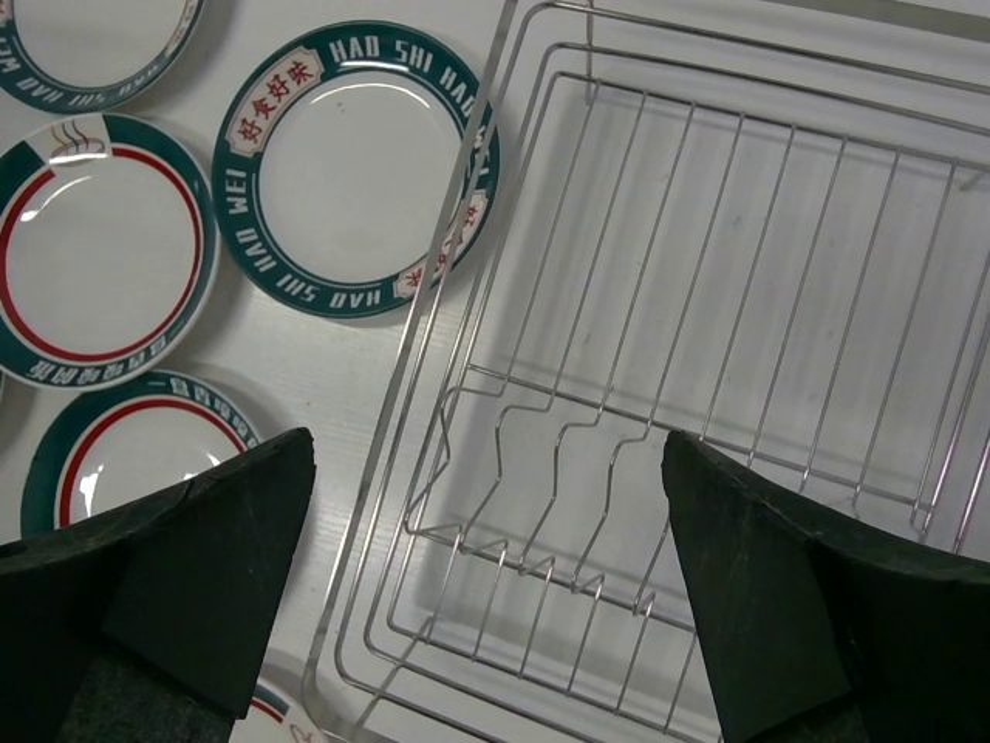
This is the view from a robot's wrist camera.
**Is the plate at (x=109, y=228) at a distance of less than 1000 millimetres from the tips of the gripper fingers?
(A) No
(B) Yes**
B

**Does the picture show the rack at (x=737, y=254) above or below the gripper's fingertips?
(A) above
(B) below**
A

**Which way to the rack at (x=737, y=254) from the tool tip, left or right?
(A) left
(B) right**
B

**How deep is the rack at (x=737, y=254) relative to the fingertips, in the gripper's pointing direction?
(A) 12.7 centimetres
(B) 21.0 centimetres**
B

